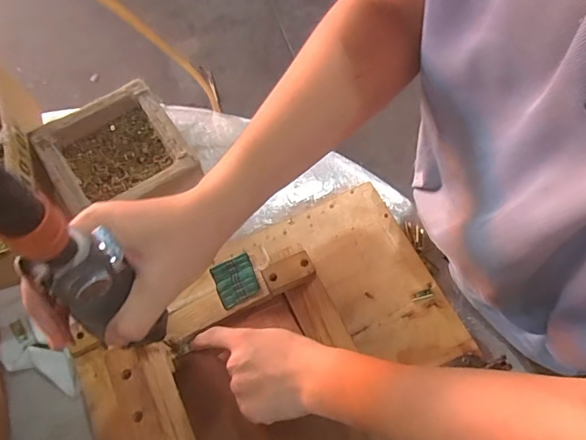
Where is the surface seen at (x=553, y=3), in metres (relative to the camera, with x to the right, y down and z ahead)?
(0.115, -0.095, 0.197)

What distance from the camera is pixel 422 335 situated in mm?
553

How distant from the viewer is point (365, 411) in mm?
362

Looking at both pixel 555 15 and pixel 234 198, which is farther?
pixel 234 198

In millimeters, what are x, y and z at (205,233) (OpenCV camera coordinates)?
(-63, 10, 334)

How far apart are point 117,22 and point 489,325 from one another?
1802 millimetres

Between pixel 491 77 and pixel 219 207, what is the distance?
20.3cm

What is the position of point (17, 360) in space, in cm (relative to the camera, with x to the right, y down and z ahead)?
(-32.9, 16.8, 56.4)

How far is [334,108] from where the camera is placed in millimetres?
360

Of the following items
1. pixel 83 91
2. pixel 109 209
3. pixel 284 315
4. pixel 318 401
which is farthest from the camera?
pixel 83 91

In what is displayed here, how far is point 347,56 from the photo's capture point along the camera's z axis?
1.155 feet

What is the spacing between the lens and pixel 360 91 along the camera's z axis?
364 mm

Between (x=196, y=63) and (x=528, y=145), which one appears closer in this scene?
(x=528, y=145)

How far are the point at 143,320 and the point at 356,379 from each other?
0.586 feet

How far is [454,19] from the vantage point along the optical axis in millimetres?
277

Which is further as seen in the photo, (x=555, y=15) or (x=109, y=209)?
(x=109, y=209)

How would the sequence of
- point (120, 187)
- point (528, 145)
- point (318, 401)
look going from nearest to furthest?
point (528, 145)
point (318, 401)
point (120, 187)

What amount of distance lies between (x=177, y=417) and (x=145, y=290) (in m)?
0.18

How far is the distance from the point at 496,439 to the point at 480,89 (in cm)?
21.3

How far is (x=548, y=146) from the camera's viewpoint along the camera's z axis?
23.6 centimetres

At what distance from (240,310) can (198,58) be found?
153.6 cm

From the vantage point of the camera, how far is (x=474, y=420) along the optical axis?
270 mm

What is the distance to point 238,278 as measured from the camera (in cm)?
53.4
